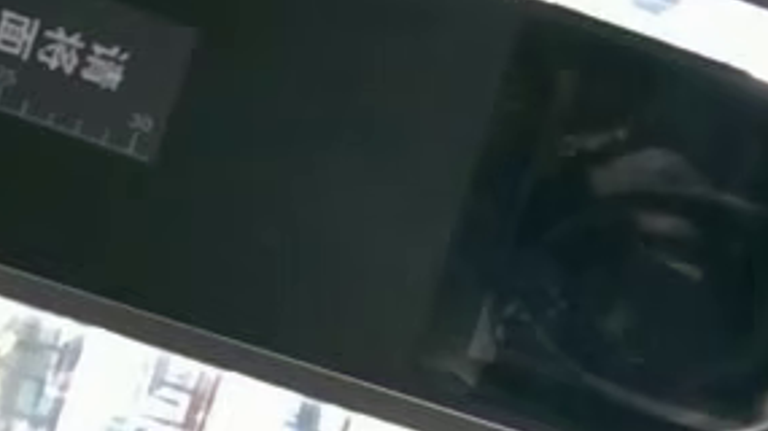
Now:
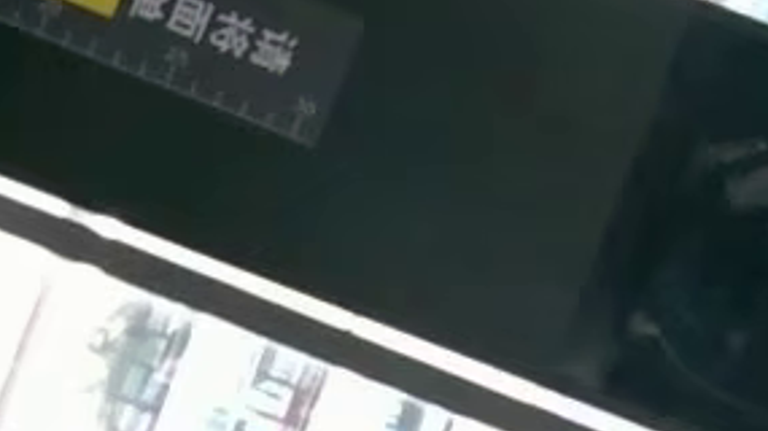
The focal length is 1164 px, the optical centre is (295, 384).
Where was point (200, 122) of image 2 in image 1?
[34, 142]
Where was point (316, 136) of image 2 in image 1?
[153, 151]
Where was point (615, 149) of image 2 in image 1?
[458, 150]
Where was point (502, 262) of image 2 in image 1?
[352, 270]
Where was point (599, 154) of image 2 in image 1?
[442, 157]
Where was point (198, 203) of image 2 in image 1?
[36, 226]
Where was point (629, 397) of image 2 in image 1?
[496, 390]
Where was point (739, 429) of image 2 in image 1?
[608, 415]
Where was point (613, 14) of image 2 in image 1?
[447, 16]
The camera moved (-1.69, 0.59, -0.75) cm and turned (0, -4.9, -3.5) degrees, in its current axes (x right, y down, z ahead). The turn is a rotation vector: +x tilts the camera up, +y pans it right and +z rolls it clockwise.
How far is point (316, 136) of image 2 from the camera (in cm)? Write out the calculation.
Same point in image 1: (153, 151)
Lens distortion: small
With the camera's turn undone = (153, 151) rotated by (0, 4.9, 3.5) degrees = (268, 147)
Shift in x = 268 - 316 = -48 px
Pixels from centre = 268 - 295 = -27 px
Depth = (focal length · move right - pixels from centre · move ahead) / shift = (1164 · (-1.69) - (-27) · (-0.75)) / (-48) = (-1967.16 - 20.25) / (-48) = -1987.41 / (-48) = 41.4 cm
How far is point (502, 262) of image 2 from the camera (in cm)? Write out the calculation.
Same point in image 1: (352, 270)
Lens distortion: small
With the camera's turn undone = (352, 270) rotated by (0, 4.9, 3.5) degrees = (459, 276)
Shift in x = 459 - 502 = -43 px
Pixels from centre = 459 - 295 = 164 px
Depth = (focal length · move right - pixels from centre · move ahead) / shift = (1164 · (-1.69) - 164 · (-0.75)) / (-43) = (-1967.16 - (-123)) / (-43) = -1844.16 / (-43) = 42.9 cm
